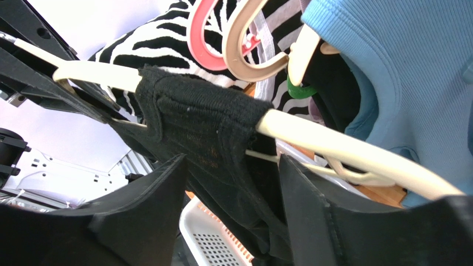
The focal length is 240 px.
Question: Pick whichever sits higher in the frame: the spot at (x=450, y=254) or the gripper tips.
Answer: The gripper tips

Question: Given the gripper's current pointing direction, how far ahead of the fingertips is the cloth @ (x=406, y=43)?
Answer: 7.0 centimeters

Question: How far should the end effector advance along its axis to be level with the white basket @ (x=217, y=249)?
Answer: 3.6 centimeters

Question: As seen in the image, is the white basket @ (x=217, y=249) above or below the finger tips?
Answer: Below

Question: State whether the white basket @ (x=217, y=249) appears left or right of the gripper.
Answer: Left

